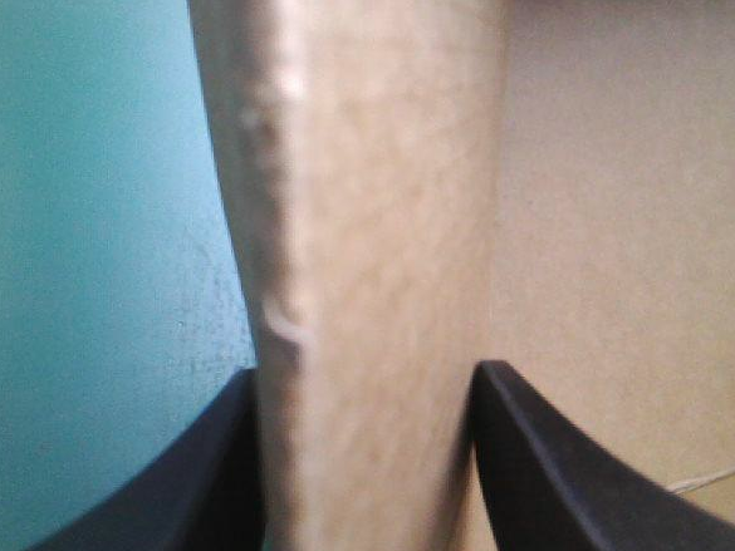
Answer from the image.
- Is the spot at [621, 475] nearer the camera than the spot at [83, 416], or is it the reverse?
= spot at [621, 475]
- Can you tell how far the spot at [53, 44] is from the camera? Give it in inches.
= 17.1
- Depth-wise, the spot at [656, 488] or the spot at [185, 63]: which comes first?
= spot at [656, 488]
